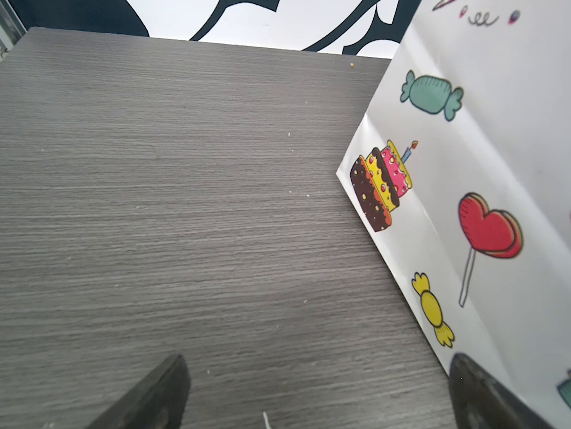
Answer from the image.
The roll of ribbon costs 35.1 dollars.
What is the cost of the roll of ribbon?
The roll of ribbon costs 35.1 dollars.

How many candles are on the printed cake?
Just one

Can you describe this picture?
A white paper item printed with colourful sweets and a cake stands on a grey wood-grain surface, with dark gripper fingers at the bottom edge.

how much do we shift the wrist sideways to center the fingers on the paper bag at 545,154
Report lengths in cm. A rough figure will do. Use signs: + is right.
7

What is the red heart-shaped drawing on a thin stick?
It is a picture of a lollipop.

